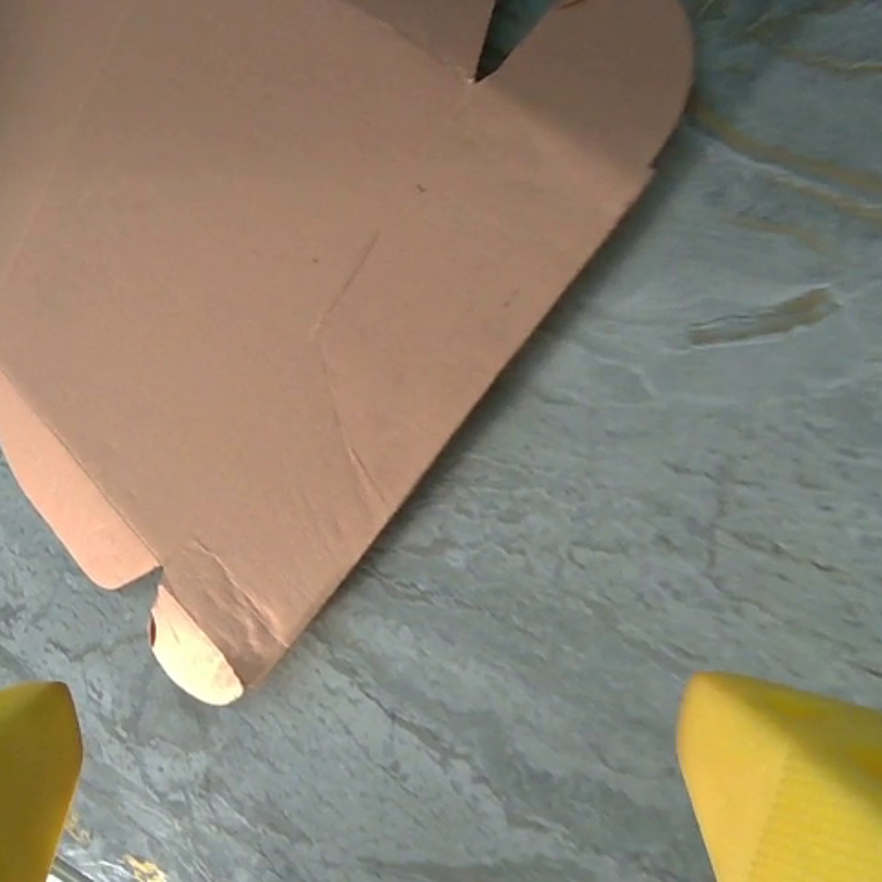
I want to know the distance between the gripper fingertips and the thin salmon-tan cardboard box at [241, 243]. (in centimeters) Round it. Answer: 13 centimetres
